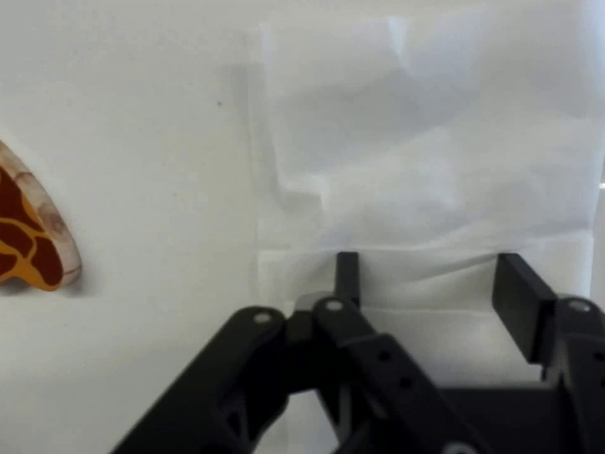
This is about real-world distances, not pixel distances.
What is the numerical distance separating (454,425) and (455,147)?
108 millimetres

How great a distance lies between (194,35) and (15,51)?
6.2cm

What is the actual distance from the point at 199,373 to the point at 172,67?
0.110m

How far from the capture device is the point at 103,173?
0.568 feet

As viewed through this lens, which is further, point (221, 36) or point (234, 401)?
point (221, 36)

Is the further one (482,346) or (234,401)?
(482,346)

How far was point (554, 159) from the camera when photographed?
0.503 feet

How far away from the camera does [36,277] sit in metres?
0.172

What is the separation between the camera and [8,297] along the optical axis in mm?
186

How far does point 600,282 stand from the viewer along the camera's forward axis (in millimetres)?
165

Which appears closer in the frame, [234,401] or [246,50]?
[234,401]

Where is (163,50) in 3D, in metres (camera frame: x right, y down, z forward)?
(-0.047, -0.060, 0.162)

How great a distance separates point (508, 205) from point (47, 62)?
16.7 centimetres

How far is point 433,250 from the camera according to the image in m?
0.163

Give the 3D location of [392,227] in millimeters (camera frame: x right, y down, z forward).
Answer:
(32, 0, 163)

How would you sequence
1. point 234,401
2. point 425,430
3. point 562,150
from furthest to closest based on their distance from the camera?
point 562,150 → point 234,401 → point 425,430

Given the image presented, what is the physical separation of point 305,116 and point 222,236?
0.175ft

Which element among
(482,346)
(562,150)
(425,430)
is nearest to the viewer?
(425,430)

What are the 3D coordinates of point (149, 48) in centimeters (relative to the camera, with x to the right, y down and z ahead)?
(-5.2, -6.1, 16.3)

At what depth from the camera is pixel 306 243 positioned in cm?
16.9

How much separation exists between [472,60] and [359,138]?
0.045m

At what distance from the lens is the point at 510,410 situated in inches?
3.38

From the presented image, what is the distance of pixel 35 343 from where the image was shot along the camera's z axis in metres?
0.189
